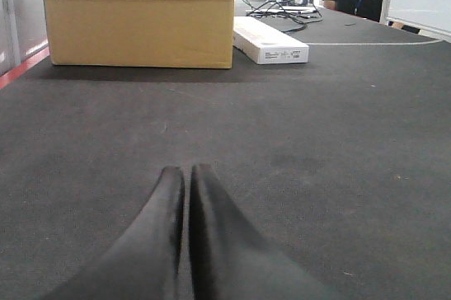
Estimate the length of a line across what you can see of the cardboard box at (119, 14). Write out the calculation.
Physical size ≈ 43.5 cm
Edge pixels: (45, 13), (232, 17)
Size in pixels = √((232 - 45)² + (17 - 13)²) = 187 px
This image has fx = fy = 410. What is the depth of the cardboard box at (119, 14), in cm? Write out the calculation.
Depth = focal length · physical size / size in pixels = 410 · 43.5 / 187 = 95.4 cm
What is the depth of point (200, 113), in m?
0.711
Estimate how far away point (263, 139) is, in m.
0.609
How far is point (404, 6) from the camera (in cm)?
164.1
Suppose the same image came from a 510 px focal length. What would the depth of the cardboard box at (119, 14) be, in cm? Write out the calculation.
Depth = focal length · physical size / size in pixels = 510 · 43.5 / 187 = 118.6 cm
